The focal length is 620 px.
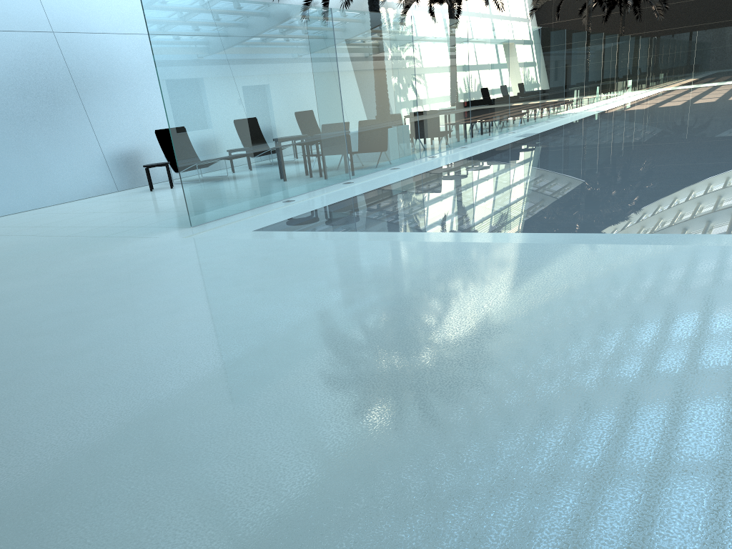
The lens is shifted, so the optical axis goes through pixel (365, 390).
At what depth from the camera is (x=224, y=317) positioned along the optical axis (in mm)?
4357

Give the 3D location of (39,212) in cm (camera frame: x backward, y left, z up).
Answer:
(-1174, 615, 335)

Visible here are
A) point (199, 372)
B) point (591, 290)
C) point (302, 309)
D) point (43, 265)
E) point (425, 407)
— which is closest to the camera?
point (425, 407)

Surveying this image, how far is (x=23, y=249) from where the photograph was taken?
799 centimetres

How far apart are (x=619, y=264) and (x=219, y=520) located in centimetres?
358

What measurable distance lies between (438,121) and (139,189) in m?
6.82

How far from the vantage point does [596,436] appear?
7.91ft

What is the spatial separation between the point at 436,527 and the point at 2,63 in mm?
14052

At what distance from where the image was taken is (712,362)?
2893 mm

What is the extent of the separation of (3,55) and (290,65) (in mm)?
6648

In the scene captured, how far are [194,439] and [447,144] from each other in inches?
520

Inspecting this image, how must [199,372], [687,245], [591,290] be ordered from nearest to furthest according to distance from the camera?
1. [199,372]
2. [591,290]
3. [687,245]

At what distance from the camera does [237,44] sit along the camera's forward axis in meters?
8.40

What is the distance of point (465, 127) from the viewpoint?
1494 centimetres

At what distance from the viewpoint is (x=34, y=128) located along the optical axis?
1243 centimetres

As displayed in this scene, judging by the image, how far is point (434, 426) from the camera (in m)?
2.62

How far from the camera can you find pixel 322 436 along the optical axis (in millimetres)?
2648

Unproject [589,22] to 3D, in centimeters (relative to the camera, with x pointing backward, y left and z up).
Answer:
(-2715, -973, 1603)

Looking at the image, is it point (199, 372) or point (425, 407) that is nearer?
point (425, 407)

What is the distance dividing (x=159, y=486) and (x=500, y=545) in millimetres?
1327

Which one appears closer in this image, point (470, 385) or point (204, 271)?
point (470, 385)

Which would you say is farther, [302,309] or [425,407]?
[302,309]

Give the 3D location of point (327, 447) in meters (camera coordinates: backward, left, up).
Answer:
(-2.56, 0.16, -0.23)
